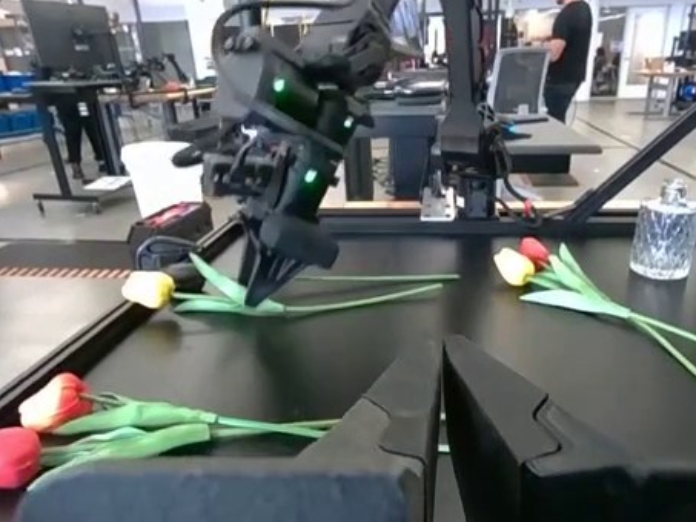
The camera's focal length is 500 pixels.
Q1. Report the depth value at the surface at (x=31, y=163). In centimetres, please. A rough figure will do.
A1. ~551 cm

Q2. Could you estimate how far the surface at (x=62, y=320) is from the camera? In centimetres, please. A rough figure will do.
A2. ~237 cm

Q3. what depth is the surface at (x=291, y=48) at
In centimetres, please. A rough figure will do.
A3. ~43 cm

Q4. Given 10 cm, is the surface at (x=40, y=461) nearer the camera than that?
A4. No

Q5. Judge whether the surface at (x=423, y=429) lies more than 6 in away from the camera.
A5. No

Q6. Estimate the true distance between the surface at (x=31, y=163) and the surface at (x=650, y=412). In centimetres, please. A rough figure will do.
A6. ~634 cm

